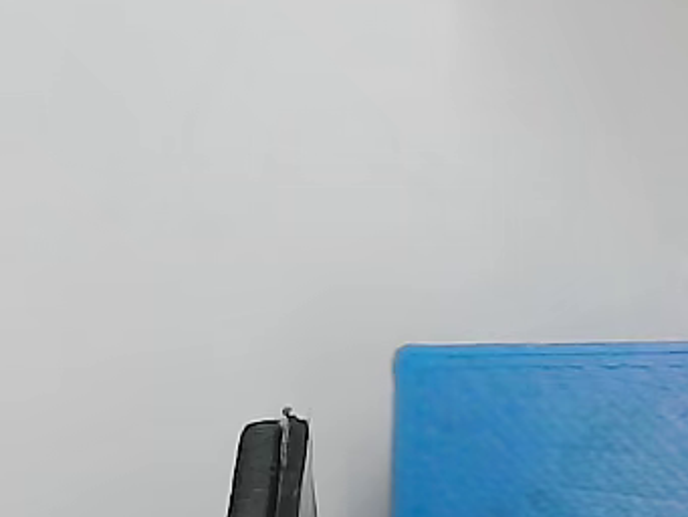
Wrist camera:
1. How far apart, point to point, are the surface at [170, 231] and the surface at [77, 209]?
11 mm
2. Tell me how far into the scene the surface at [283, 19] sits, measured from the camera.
158 mm
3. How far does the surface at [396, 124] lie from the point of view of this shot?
153 mm
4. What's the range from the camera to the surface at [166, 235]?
152 mm
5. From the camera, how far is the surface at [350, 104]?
154 mm
